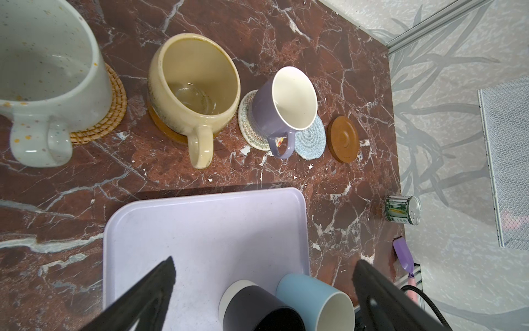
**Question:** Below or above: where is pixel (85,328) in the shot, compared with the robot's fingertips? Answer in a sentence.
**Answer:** In the shot, pixel (85,328) is below the robot's fingertips.

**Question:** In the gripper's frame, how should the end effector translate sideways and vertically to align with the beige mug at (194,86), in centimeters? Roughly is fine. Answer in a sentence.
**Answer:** Aligning the claw with the beige mug at (194,86) in the tool frame takes 10 centimeters left and 6 centimeters up.

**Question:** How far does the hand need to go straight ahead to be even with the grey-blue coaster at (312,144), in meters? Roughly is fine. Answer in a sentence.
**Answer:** The along-axis distance from the fingertips to the grey-blue coaster at (312,144) works out to 0.31 meters.

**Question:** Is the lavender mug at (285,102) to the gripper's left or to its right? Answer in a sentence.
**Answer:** The lavender mug at (285,102) lies to the gripper's right.

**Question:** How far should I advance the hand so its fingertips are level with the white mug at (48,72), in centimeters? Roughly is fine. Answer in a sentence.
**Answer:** The fingertips would draw level with the white mug at (48,72) after a forward move of 15 centimeters.

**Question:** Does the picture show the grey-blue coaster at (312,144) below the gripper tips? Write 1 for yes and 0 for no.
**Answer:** 0.

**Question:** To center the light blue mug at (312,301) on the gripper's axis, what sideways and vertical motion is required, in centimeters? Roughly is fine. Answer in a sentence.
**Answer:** In the end effector's frame, pointing the fingers straight at the light blue mug at (312,301) calls for a shift of 7 centimeters right and 19 centimeters down.

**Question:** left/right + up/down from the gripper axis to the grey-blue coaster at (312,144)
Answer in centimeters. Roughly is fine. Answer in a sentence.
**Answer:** The sideways and vertical offset from the gripper's axis to the grey-blue coaster at (312,144) is 11 centimeters right and 6 centimeters down.

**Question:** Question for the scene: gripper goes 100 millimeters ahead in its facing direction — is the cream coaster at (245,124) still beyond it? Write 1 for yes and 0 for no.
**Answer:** 1

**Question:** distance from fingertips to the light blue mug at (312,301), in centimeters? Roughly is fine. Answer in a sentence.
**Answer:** Measured from the fingertips, the light blue mug at (312,301) is 22 centimeters away.

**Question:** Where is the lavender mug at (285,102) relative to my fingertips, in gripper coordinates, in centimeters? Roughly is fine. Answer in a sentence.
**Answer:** Using the gripper's own axes, the move from the fingertips to the lavender mug at (285,102) is 4 centimeters right, 3 centimeters up and 29 centimeters forward.

